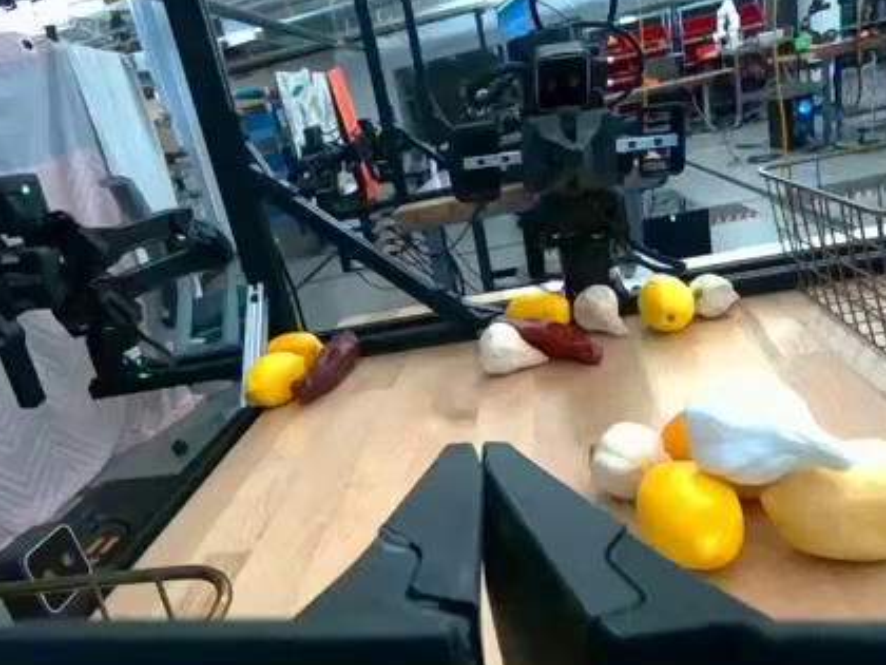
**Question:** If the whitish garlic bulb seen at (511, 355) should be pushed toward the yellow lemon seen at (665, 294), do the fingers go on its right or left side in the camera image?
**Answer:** Left.

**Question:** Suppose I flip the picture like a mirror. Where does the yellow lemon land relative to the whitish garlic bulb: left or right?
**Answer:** Left.

